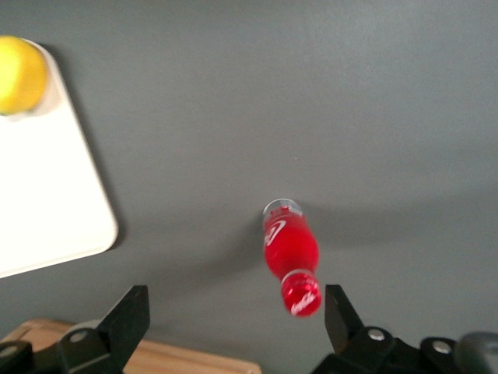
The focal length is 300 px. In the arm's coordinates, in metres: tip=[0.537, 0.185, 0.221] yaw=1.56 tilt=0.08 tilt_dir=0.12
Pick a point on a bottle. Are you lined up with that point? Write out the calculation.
Bottle: at (291, 247)
Going straight down, the gripper lands at: (243, 193)
Gap right in the image: about 0.043 m
Gap up in the image: about -0.020 m
Image right, in the arm's axes = (cos(yaw), sin(yaw)) = (cos(1.56), sin(1.56)) = (0.011, 1.000)
Image up, in the arm's axes = (-sin(yaw), cos(yaw)) = (-1.000, 0.011)
Move = gap right * image right + gap up * image up = 0.043 * (0.011, 1.000) + (-0.020) * (-1.000, 0.011) = (0.020, 0.043) m
Target = tip + move = (0.537, 0.185) + (0.020, 0.043) = (0.557, 0.228) m
Length of the move = sqrt(0.020^2 + 0.043^2) = 0.047 m
Lined up (within 0.02 m)? 0.047 >= 0.02, so no
